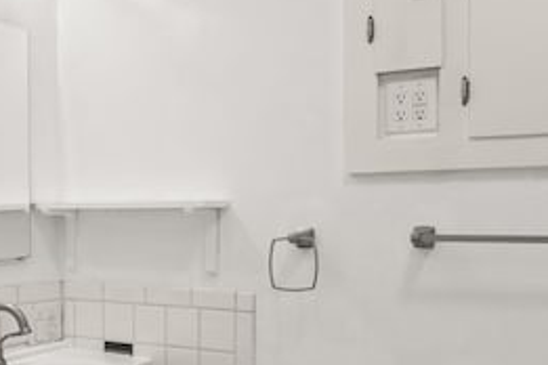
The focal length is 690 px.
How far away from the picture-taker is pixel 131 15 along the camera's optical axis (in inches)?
82.9

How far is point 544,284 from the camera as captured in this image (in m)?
1.50

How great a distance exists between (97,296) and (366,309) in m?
0.89

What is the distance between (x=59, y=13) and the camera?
2.25 m

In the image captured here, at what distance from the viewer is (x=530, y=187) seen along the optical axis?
1520 millimetres

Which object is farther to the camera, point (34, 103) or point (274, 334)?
point (34, 103)

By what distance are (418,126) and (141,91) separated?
0.86 meters

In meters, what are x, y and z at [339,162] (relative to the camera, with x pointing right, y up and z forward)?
(0.17, 0.05, 1.74)

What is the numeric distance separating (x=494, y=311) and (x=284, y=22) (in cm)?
91

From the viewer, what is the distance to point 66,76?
2233 mm

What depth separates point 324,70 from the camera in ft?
5.83

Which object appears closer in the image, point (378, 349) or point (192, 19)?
point (378, 349)

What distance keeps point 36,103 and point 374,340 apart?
1.27 m

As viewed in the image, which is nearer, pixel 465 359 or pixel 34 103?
pixel 465 359

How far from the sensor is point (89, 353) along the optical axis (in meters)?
2.06

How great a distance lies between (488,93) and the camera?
156 centimetres

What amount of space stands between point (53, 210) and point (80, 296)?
287mm

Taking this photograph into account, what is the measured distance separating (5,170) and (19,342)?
1.68 ft

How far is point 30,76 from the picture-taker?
2.16 meters

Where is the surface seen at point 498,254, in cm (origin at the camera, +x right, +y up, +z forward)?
(52, -17, 155)

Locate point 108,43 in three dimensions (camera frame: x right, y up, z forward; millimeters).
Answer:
(-499, 418, 2148)
